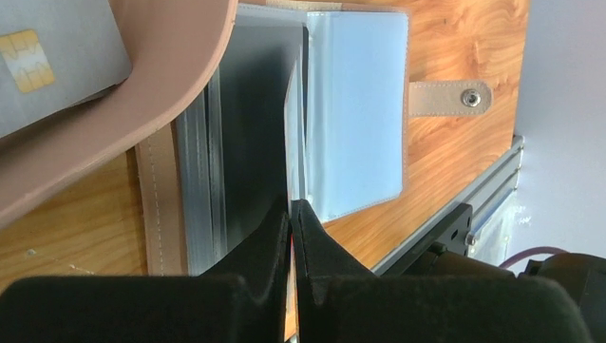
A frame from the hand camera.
Along the camera's viewing axis, pixel column 503, row 95 is 42.9cm out.
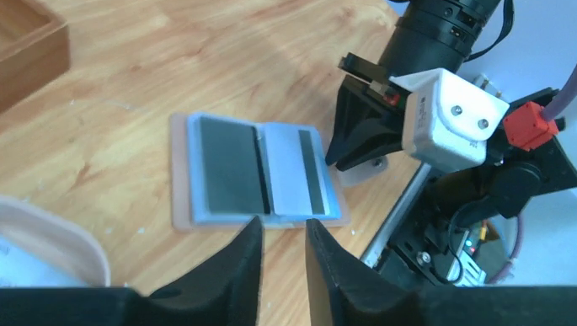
Along the camera's viewing axis, pixel column 146, row 128 is 29.8cm out.
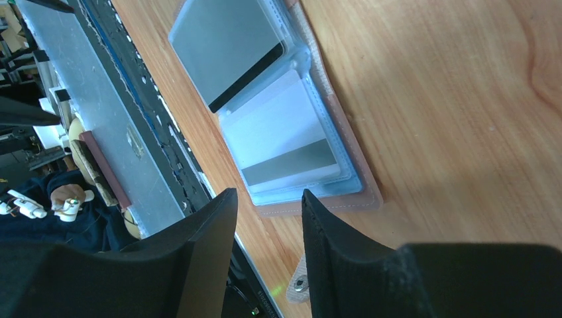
Along the camera's viewing axis, pixel column 397, row 72 is 10.8cm out.
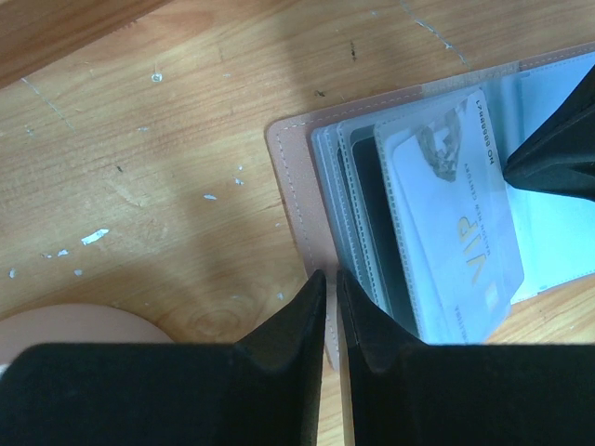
Along the camera's viewing axis, pixel column 357, row 44 is 13.7cm out.
